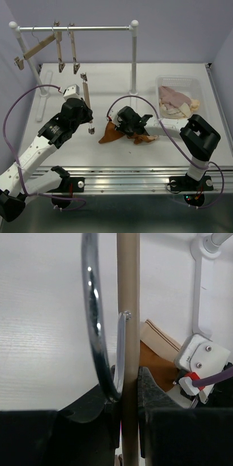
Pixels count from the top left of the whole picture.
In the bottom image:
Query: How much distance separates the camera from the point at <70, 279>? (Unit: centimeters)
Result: 35.6 centimeters
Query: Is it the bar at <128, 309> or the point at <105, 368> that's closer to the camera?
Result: the point at <105, 368>
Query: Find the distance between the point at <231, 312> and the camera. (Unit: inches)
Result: 17.4 inches
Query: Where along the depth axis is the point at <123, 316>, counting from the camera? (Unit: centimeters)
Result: 10.8 centimeters
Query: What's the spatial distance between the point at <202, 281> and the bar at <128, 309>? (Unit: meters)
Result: 0.352 meters
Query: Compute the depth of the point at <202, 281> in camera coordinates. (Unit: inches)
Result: 15.9 inches
